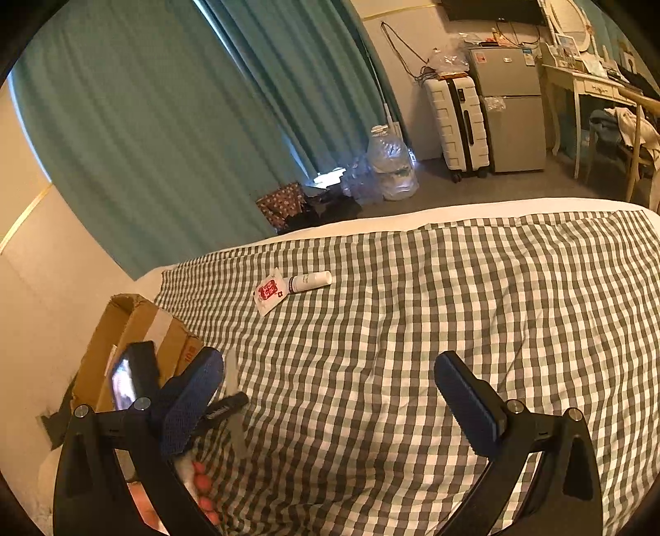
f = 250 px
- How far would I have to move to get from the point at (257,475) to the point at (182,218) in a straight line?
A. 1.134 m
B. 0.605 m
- A. 1.134 m
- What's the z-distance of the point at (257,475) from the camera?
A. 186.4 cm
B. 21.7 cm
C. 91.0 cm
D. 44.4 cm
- B. 21.7 cm
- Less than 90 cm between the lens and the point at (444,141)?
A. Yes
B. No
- B. No
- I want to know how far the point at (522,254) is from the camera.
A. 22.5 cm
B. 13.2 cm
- A. 22.5 cm
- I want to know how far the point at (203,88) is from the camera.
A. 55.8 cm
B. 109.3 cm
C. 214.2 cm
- B. 109.3 cm
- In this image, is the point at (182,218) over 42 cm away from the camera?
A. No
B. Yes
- B. Yes
